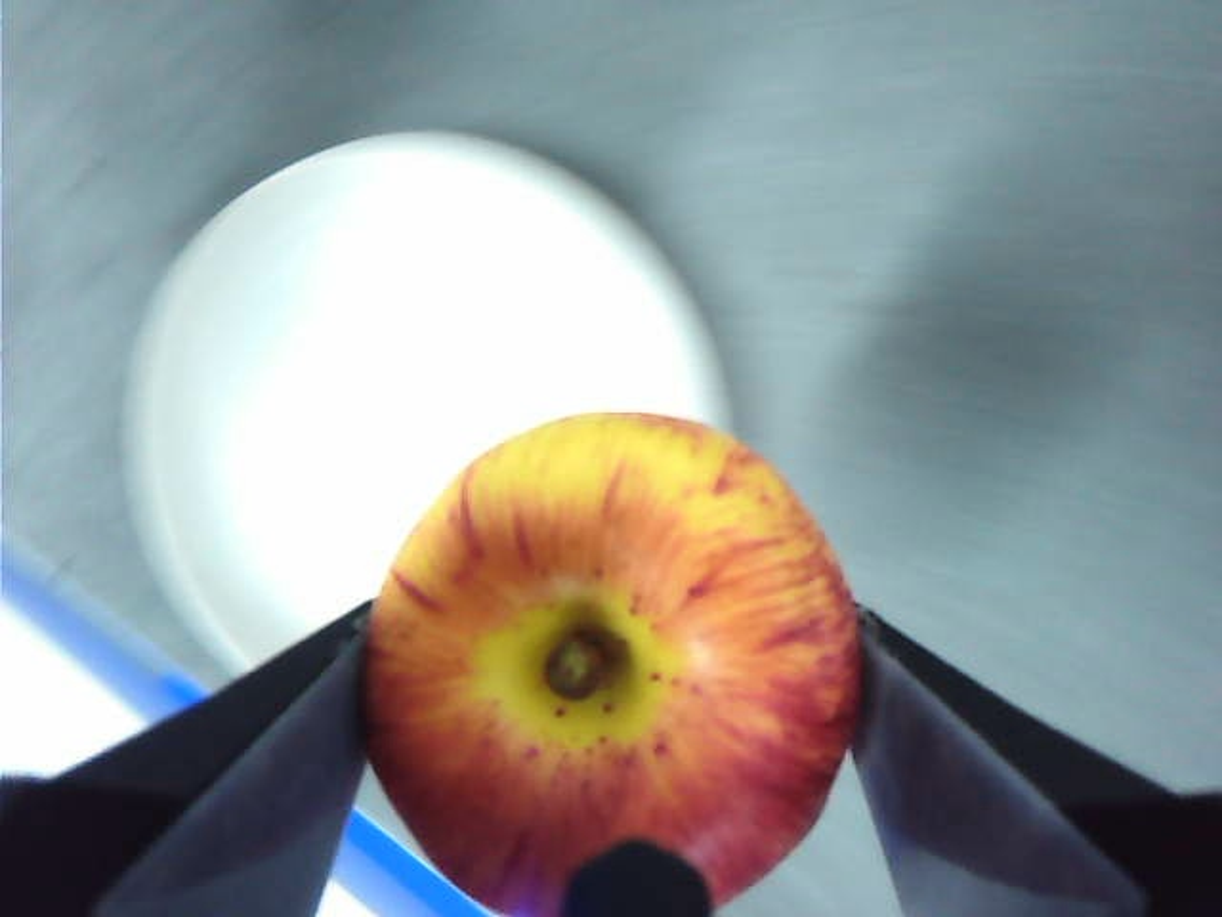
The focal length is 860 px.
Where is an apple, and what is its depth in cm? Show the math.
Position in the image: (613, 658)
Edges: (367, 665), (858, 665)
Span in pixels = 858 - 367 = 491 px
Physical span ≈ 6.4 cm
Depth = focal length · physical span / span in pixels = 860 · 6.4 / 491 = 11.2 cm
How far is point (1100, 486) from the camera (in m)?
0.26
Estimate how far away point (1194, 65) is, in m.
0.25
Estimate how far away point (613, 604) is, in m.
0.11
